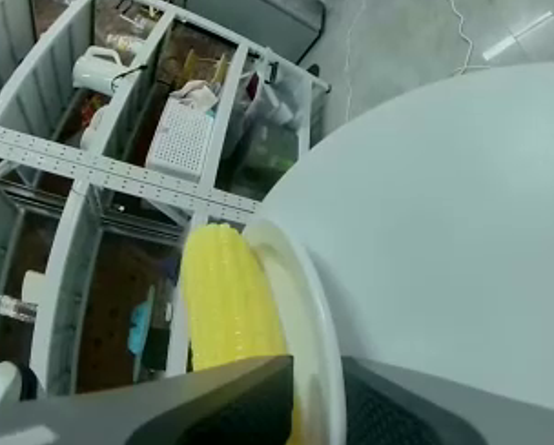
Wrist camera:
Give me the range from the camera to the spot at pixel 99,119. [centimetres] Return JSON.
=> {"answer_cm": 91.4}
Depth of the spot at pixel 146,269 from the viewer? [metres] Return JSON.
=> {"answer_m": 1.387}
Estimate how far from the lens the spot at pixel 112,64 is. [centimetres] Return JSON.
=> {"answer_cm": 103.9}
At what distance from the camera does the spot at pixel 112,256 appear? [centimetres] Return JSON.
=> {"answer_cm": 131.1}
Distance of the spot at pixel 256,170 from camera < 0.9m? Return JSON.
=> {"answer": false}
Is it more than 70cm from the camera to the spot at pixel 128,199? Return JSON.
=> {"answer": true}
